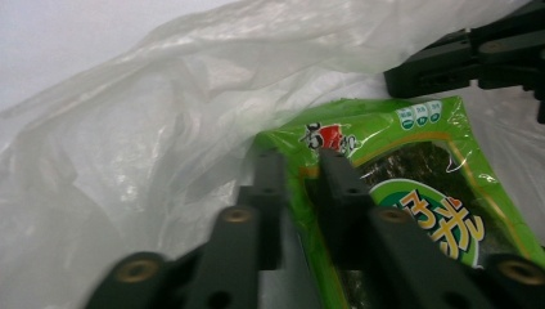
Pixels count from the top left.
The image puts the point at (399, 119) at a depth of 5 inches.
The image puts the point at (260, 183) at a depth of 3 inches.
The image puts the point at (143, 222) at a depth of 4 inches.
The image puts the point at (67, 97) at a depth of 4 inches.
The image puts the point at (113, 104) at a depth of 5 inches.
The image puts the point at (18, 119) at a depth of 4 inches.
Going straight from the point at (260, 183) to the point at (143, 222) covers 2 inches.
